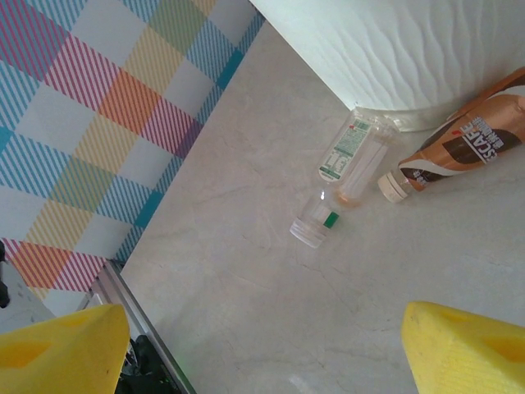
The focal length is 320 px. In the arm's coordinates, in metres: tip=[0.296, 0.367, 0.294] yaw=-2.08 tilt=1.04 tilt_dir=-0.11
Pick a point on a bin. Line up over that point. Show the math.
Bin: at (426, 57)
Going straight down, the gripper lands at: (430, 344)
Offset right in the picture ≈ 0.065 m
Offset up in the picture ≈ 0.207 m
Picture right, in the arm's axes = (cos(yaw), sin(yaw)) = (cos(-2.08), sin(-2.08)) = (-0.487, -0.873)
Picture up, in the arm's axes = (-sin(yaw), cos(yaw)) = (0.873, -0.487)
Move = offset right × picture right + offset up × picture up = 0.065 × (-0.487, -0.873) + 0.207 × (0.873, -0.487) = (0.149, -0.158) m
Goal = tip + move = (0.296, 0.367) + (0.149, -0.158) = (0.445, 0.209) m
Distance to move = √(0.149² + (-0.158)²) = 0.217 m
Lined up to begin with (within 0.02 m)? 0.217 ≥ 0.02, so no
